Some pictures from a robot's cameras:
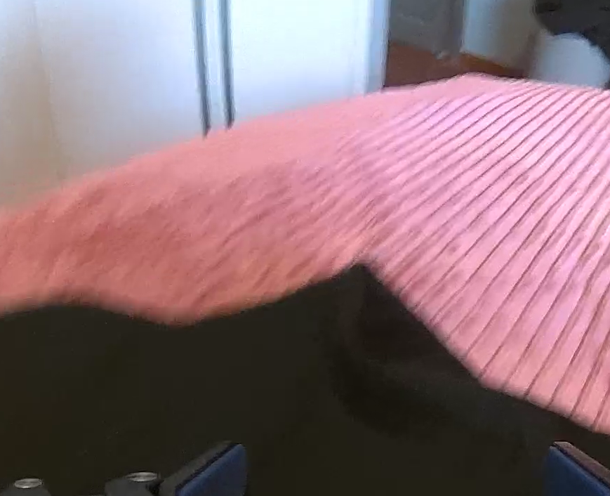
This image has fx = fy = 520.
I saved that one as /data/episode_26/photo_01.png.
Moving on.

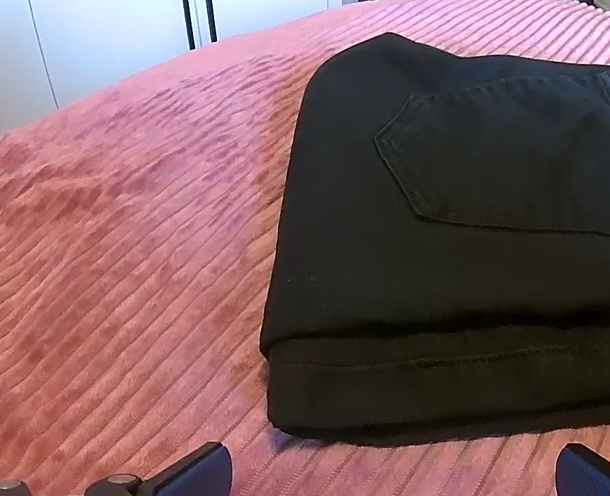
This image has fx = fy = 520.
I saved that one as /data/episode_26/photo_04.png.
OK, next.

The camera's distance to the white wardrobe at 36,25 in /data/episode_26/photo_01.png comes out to 0.903 meters.
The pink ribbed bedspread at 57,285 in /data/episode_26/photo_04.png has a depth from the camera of 0.265 meters.
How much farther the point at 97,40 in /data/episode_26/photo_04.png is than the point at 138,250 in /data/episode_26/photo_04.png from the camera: 0.829 meters.
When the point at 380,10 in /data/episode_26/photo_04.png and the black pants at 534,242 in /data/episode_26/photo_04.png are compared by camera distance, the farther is the point at 380,10 in /data/episode_26/photo_04.png.
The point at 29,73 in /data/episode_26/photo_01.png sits 0.949 meters from the camera.
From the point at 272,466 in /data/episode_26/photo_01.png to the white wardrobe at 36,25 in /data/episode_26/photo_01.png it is 1.069 meters.
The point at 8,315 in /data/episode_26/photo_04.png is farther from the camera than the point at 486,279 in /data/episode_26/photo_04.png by 0.054 meters.
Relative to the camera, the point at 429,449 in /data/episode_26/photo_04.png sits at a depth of 0.181 meters.
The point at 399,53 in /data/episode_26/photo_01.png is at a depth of 2.714 meters.
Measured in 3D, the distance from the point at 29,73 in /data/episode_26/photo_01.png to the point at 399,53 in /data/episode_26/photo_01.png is 2.182 meters.
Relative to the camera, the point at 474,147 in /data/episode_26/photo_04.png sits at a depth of 0.264 meters.
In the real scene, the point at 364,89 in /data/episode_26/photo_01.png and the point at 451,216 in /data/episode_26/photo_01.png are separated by 1.194 meters, point to point.
